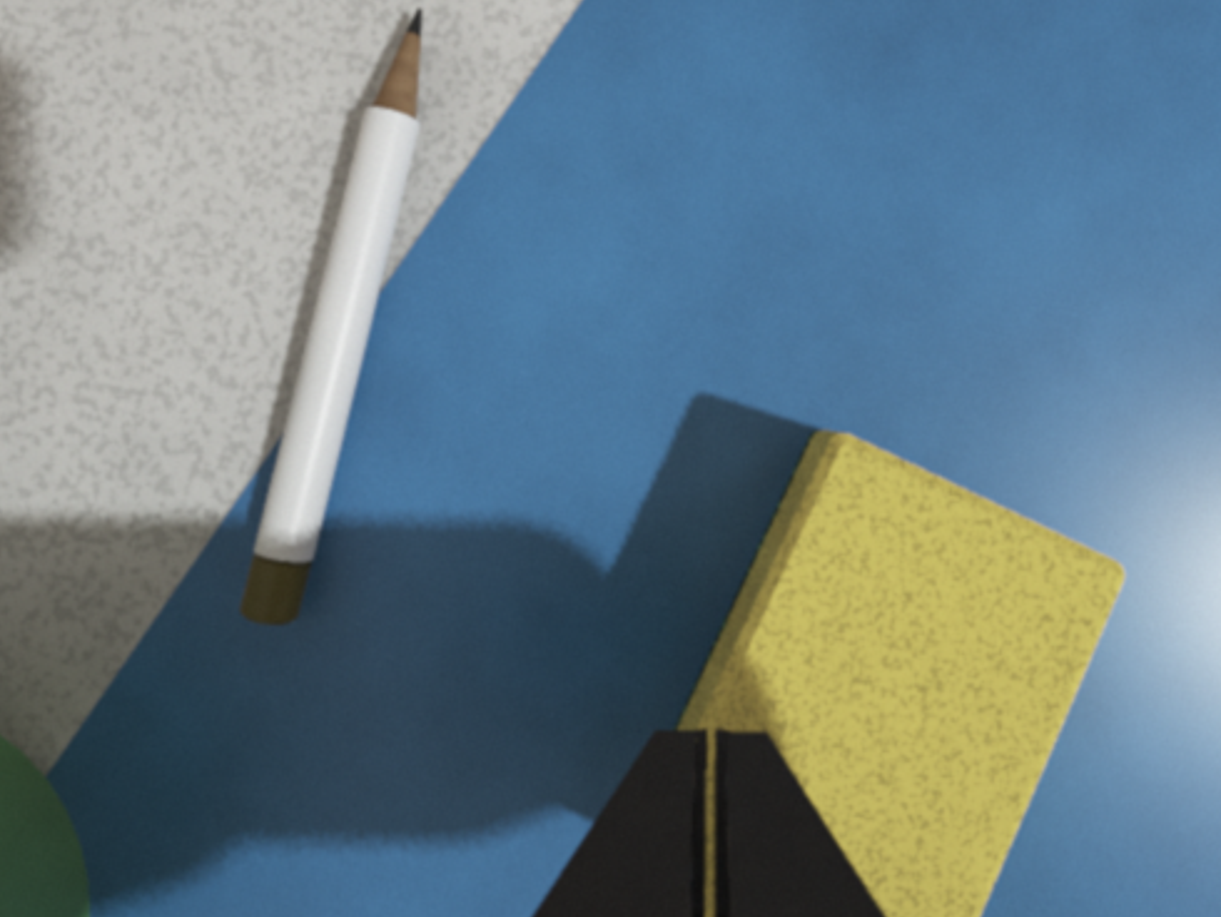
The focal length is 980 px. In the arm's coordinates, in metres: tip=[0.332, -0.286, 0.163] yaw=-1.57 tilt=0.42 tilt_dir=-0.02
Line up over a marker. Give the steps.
Marker: at (335, 345)
Going straight down, the gripper lands at: (708, 645)
Error right in the image ≈ -0.075 m
Error up in the image ≈ 0.061 m
Image right, in the arm's axes = (cos(yaw), sin(yaw)) = (cos(-1.57), sin(-1.57)) = (0.001, -1.000)
Image up, in the arm's axes = (-sin(yaw), cos(yaw)) = (1.000, 0.001)
Move = error right · image right + error up · image up = -0.075 · (0.001, -1.000) + 0.061 · (1.000, 0.001) = (0.061, 0.075) m
Target = tip + move = (0.332, -0.286) + (0.061, 0.075) = (0.393, -0.211) m
Length of the move = √(0.061² + 0.075²) = 0.097 m
Lined up already (within 0.02 m)? 0.097 ≥ 0.02, so no
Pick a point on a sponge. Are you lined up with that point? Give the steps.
Sponge: at (905, 669)
Going straight down, the gripper lands at: (708, 645)
Error right in the image ≈ 0.034 m
Error up in the image ≈ 0.005 m (as if seen from straight overhead; perspective puts the point's pixel below the landing spot)
Image right, in the arm's axes = (cos(yaw), sin(yaw)) = (cos(-1.57), sin(-1.57)) = (0.001, -1.000)
Image up, in the arm's axes = (-sin(yaw), cos(yaw)) = (1.000, 0.001)
Move = error right · image right + error up · image up = 0.034 · (0.001, -1.000) + 0.005 · (1.000, 0.001) = (0.005, -0.034) m
Target = tip + move = (0.332, -0.286) + (0.005, -0.034) = (0.337, -0.320) m
Length of the move = √(0.005² + (-0.034)²) = 0.034 m
Lined up (within 0.02 m)? 0.034 ≥ 0.02, so no
